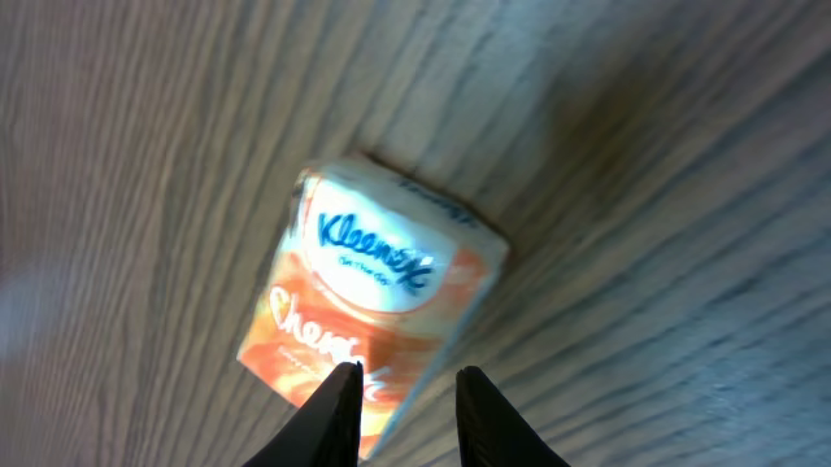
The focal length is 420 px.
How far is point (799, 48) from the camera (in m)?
0.079
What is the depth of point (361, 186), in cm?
10.0
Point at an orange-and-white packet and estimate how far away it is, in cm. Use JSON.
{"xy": [387, 258], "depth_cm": 9.6}
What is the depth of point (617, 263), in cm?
10.4
